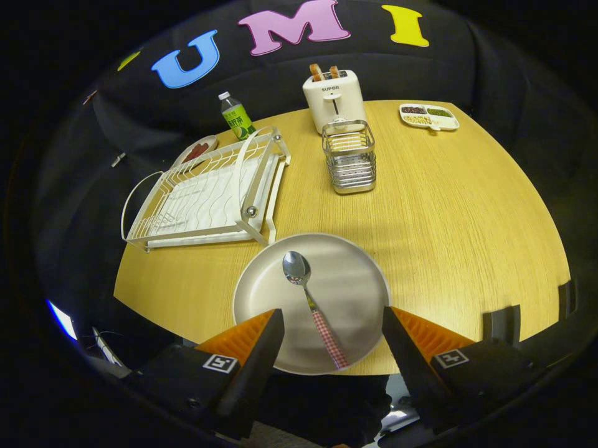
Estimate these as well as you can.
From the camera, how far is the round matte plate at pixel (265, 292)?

Depth: 26.1 centimetres.

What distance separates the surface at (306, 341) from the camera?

About 20.6 centimetres.

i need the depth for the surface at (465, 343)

5.9 centimetres, roughly.

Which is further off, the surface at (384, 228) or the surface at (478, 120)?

the surface at (478, 120)

